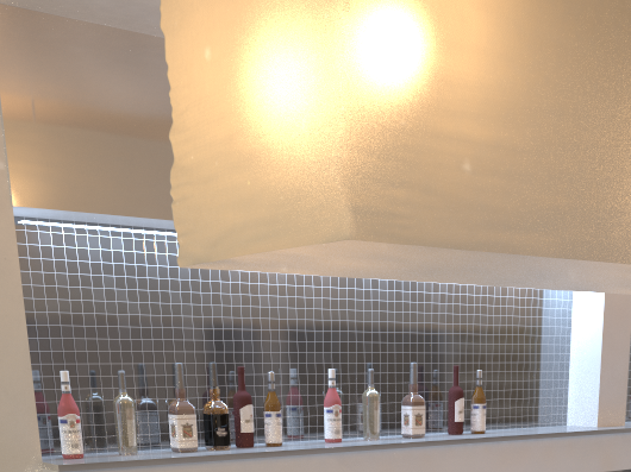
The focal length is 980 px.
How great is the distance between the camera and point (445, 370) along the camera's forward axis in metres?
2.85

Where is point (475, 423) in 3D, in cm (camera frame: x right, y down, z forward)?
(44, 47, 276)

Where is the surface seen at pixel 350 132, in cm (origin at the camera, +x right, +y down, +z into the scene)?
(4, -11, 129)

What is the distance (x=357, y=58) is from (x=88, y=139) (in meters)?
1.03

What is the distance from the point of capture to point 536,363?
3.05m

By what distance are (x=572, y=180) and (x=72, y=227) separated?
1180 mm

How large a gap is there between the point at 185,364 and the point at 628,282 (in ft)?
3.31

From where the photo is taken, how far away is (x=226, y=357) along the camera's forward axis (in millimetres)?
2468

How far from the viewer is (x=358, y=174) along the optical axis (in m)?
1.30

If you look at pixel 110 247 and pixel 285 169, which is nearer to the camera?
pixel 285 169

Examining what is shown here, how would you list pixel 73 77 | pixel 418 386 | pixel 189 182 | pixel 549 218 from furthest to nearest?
1. pixel 418 386
2. pixel 73 77
3. pixel 189 182
4. pixel 549 218

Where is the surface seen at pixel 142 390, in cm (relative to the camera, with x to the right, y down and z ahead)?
(-40, 33, 234)

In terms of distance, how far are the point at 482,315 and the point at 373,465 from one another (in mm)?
696

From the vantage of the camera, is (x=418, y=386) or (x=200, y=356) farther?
(x=418, y=386)

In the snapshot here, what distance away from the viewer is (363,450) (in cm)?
240

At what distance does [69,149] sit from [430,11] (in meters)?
1.02

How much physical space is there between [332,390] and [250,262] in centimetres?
87

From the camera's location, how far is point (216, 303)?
2469 millimetres

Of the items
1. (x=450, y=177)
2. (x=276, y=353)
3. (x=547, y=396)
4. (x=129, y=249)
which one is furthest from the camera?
(x=547, y=396)

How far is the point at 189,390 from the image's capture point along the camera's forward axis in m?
2.40

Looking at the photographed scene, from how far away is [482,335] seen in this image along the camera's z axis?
9.63 ft

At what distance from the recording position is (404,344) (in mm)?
2773

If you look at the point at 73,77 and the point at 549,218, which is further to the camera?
the point at 73,77
